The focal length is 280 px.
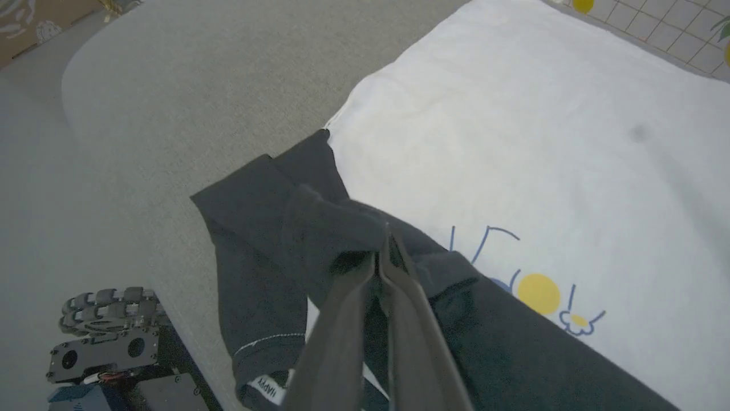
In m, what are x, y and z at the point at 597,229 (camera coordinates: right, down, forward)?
(0.142, 0.015, 0.168)

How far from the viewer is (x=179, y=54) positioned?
0.29m

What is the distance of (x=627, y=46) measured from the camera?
9.62 inches

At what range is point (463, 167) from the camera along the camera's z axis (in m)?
0.19

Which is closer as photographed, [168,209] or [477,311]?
[477,311]

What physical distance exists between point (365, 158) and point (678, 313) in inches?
8.03

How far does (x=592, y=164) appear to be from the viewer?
7.39 inches

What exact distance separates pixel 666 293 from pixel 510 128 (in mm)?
135

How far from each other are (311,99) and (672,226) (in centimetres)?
26.8

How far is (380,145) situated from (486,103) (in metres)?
0.09

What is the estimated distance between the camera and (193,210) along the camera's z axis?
21.0 centimetres

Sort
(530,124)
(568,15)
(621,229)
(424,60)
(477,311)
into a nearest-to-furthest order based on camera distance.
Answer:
(477,311) < (621,229) < (530,124) < (424,60) < (568,15)

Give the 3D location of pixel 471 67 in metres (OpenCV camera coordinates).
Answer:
(0.091, -0.117, 0.237)

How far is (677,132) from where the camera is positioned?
0.20 metres

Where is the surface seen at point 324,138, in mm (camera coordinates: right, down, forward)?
(-31, -51, 215)

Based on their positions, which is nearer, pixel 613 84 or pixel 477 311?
pixel 477 311

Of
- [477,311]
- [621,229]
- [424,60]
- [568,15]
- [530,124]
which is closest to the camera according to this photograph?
[477,311]

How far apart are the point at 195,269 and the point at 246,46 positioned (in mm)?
226

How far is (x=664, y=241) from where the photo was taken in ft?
0.53

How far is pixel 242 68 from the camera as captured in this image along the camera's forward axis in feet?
0.89

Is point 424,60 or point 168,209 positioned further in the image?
point 424,60

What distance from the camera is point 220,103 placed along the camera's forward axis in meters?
0.25

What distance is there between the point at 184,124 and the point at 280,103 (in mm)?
91
